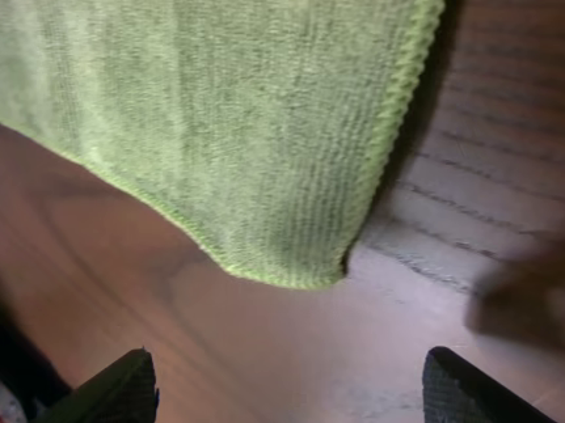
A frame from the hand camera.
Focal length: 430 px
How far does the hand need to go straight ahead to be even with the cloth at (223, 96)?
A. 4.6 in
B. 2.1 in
B
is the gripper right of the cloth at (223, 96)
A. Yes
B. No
A
